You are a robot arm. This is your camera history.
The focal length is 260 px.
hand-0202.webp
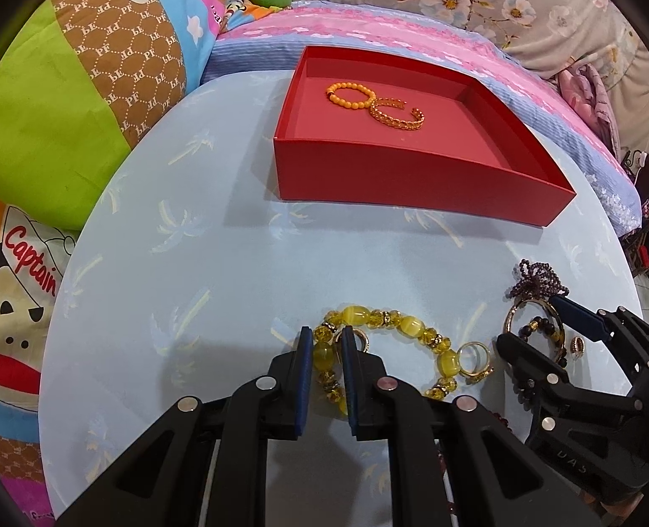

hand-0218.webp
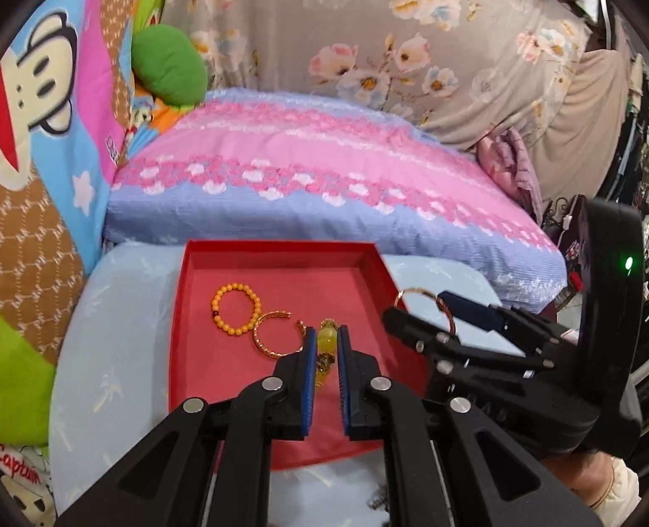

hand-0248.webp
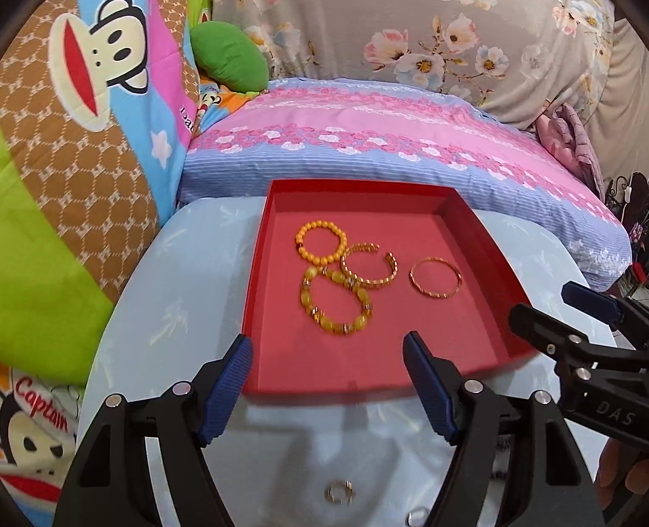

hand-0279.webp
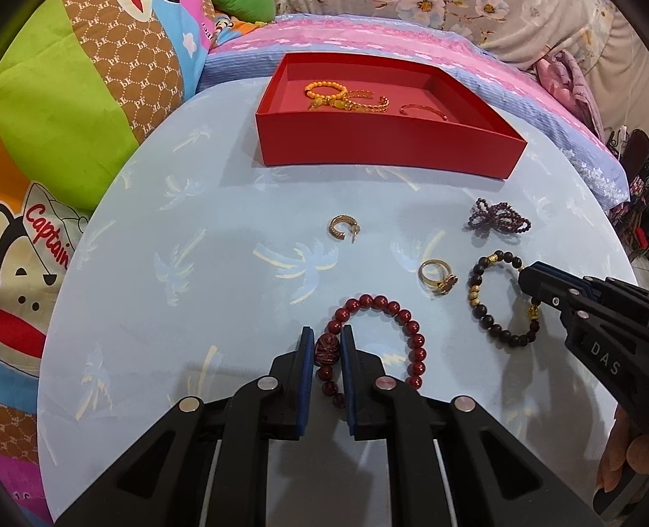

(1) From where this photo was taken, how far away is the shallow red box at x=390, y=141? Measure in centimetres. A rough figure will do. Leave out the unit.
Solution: 18
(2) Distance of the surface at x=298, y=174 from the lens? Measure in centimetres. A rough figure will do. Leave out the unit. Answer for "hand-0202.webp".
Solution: 14
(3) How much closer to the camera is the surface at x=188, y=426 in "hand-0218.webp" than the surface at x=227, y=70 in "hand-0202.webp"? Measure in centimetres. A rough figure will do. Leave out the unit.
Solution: 27
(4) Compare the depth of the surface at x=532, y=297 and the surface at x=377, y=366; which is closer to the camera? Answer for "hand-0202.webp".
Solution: surface at x=377, y=366
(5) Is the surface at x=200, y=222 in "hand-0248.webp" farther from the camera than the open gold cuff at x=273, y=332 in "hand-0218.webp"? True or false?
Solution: true
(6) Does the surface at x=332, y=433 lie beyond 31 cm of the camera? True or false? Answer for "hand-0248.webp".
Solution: false
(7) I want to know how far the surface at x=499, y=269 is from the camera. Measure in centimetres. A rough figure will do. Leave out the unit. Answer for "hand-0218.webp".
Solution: 50
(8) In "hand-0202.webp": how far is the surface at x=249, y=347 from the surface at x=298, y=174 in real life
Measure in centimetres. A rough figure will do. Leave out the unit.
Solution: 10
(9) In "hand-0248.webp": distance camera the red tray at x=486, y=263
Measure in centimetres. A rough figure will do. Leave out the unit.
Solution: 24
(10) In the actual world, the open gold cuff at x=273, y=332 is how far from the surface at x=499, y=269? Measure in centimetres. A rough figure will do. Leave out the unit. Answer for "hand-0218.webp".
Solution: 52
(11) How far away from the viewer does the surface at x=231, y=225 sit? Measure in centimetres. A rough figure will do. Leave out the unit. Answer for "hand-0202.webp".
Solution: 16
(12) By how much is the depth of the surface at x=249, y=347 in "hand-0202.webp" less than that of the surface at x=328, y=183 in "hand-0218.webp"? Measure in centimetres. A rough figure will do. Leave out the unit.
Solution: 34
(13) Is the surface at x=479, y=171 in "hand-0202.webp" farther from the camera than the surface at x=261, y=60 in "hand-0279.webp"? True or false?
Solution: false
